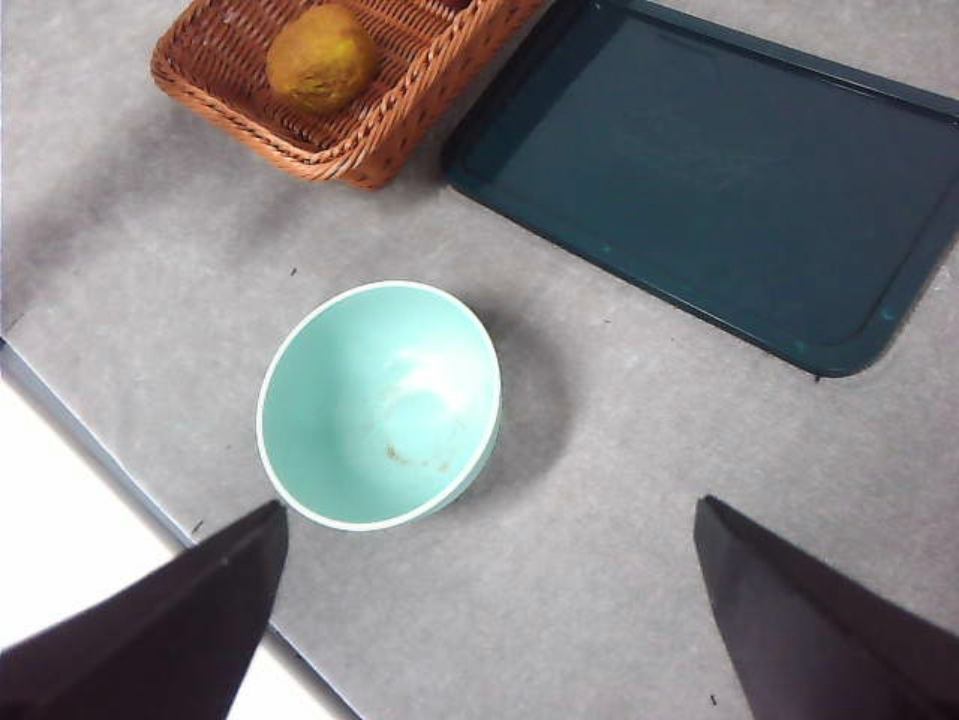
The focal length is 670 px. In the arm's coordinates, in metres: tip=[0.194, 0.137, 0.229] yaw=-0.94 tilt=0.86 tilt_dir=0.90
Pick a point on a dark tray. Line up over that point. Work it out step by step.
Dark tray: pixel (718, 180)
Going straight down, the gripper lands at: (623, 617)
Gap right in the image ≈ 0.069 m
Gap up in the image ≈ 0.220 m
Image right, in the arm's axes = (cos(yaw), sin(yaw)) = (cos(-0.94), sin(-0.94)) = (0.590, -0.808)
Image up, in the arm's axes = (-sin(yaw), cos(yaw)) = (0.808, 0.590)
Move = gap right × image right + gap up × image up = 0.069 × (0.590, -0.808) + 0.220 × (0.808, 0.590) = (0.218, 0.074) m
New position = tip + move = (0.194, 0.137) + (0.218, 0.074) = (0.412, 0.211) m
Length of the move = √(0.218² + 0.074²) = 0.230 m
Already lined up (within 0.02 m)? 0.230 ≥ 0.02, so no
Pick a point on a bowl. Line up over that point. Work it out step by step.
Bowl: pixel (381, 405)
Going straight down, the gripper lands at: (623, 617)
Gap right in the image ≈ -0.119 m
Gap up in the image ≈ 0.107 m
Image right, in the arm's axes = (cos(yaw), sin(yaw)) = (cos(-0.94), sin(-0.94)) = (0.590, -0.808)
Image up, in the arm's axes = (-sin(yaw), cos(yaw)) = (0.808, 0.590)
Move = gap right × image right + gap up × image up = -0.119 × (0.590, -0.808) + 0.107 × (0.808, 0.590) = (0.016, 0.159) m
New position = tip + move = (0.194, 0.137) + (0.016, 0.159) = (0.210, 0.296) m
Length of the move = √(0.016² + 0.159²) = 0.160 m
Already lined up (within 0.02 m)? 0.160 ≥ 0.02, so no
